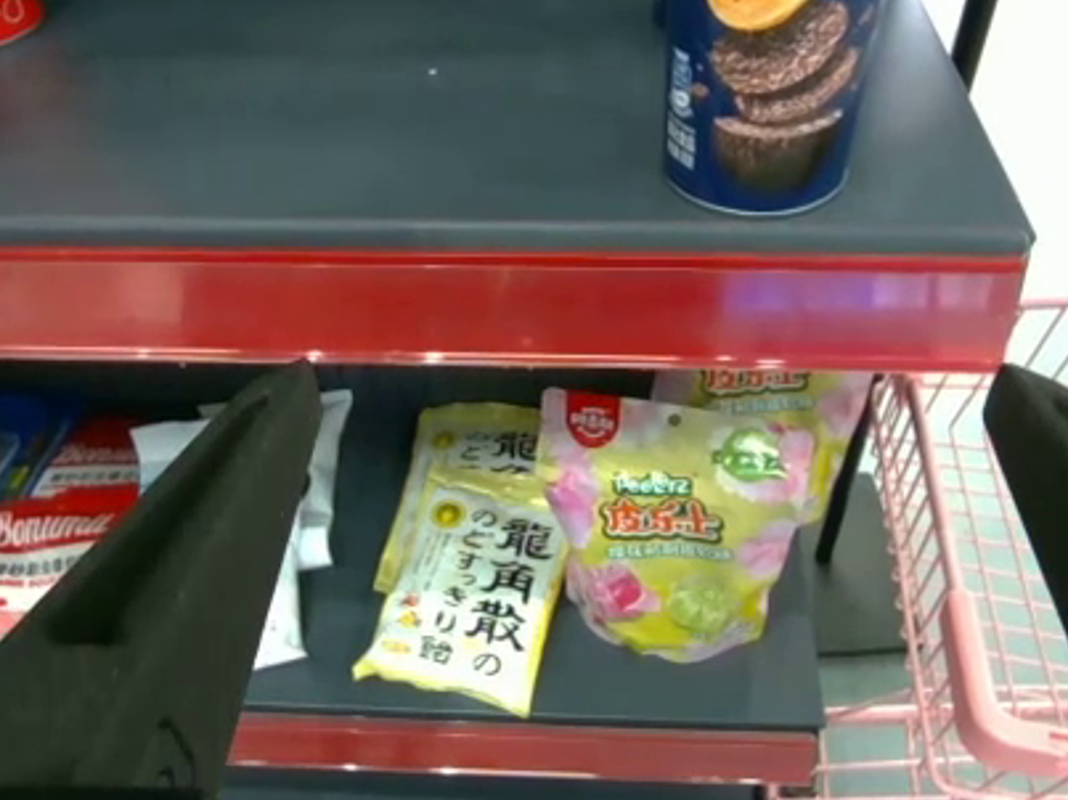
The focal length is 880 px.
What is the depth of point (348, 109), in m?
0.360
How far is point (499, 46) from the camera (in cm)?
39.7
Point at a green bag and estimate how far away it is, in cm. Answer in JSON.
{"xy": [682, 517], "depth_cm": 54.8}
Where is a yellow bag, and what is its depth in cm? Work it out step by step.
Location: (480, 554)
Edge pixels: (442, 688), (494, 475)
Apparent span = sqrt((494 - 442)^2 + (688 - 475)^2) = 219 px
Physical span ≈ 17.2 cm
Distance = focal length * physical span / apparent span = 880 * 17.2 / 219 = 69.1 cm
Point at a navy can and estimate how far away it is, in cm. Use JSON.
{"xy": [769, 64], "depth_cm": 25.5}
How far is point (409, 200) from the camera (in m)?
0.307
